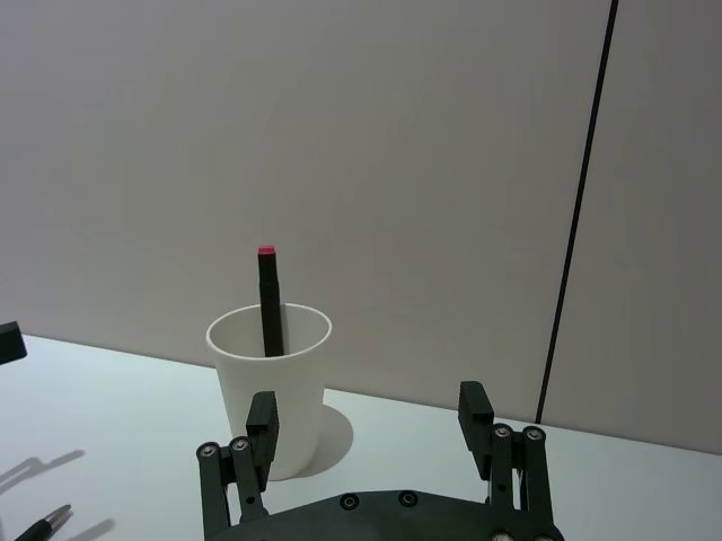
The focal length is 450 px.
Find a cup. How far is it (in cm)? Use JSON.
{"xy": [291, 374], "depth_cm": 29.3}
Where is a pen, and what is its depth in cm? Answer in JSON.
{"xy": [269, 290], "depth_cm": 34.3}
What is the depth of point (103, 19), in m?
0.37
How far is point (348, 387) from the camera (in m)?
0.44
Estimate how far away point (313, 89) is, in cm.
34.8
